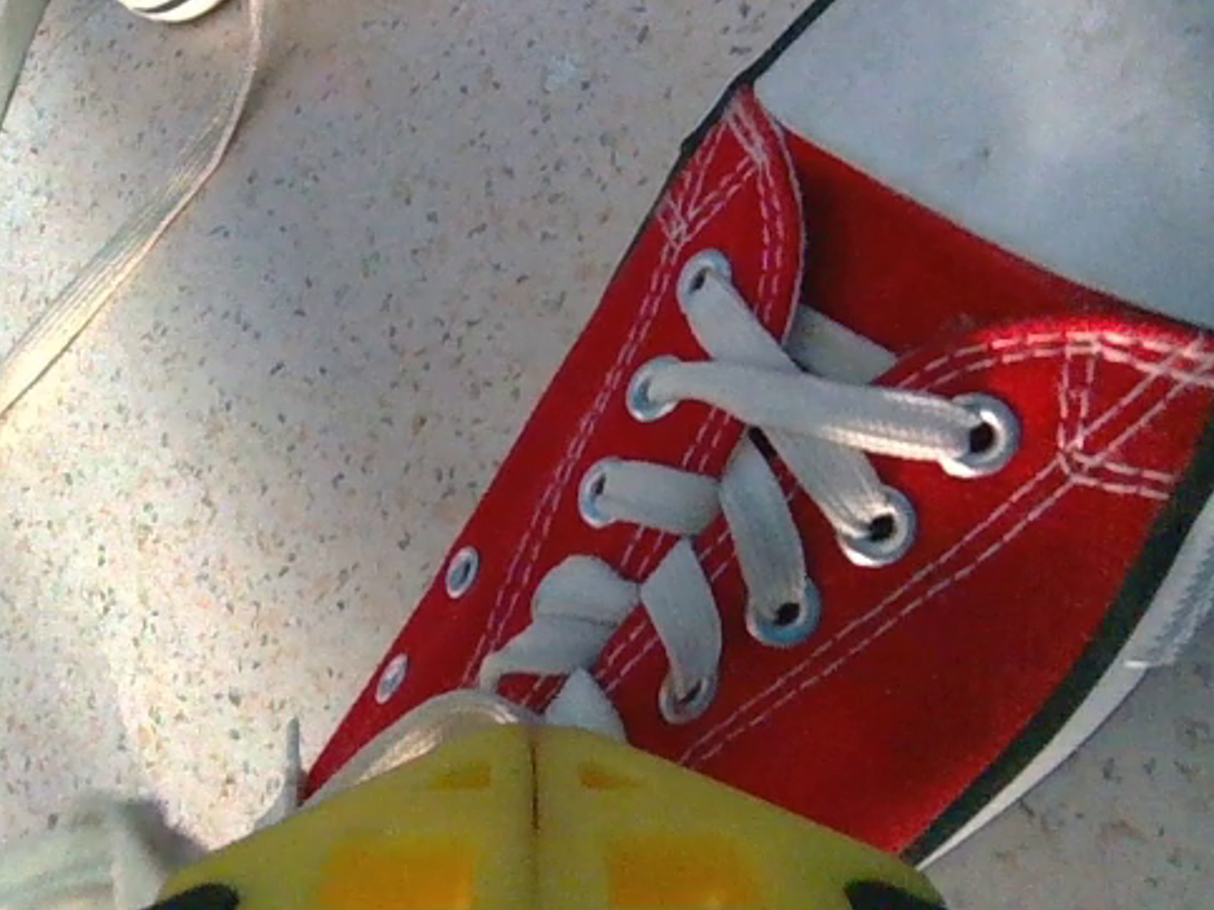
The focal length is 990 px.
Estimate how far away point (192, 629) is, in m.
0.237
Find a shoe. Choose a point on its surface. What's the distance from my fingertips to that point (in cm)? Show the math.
Where the fingertips would meet: at (538, 778), depth ≈ 9.3 cm
Shoe: at (898, 458), depth ≈ 11.9 cm
Forward = object depth - fingertip depth = 11.9 - 9.3 = 2.6 cm
Right of the fingertips ≈ 4.4 cm
Down from the fingertips ≈ -2.9 cm
Straight-line distance = √(forward² + right² + down²) = √(2.6² + 4.4² + (-2.9)²) = 5.9 cm
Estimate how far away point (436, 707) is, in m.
0.124
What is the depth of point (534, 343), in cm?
19.9
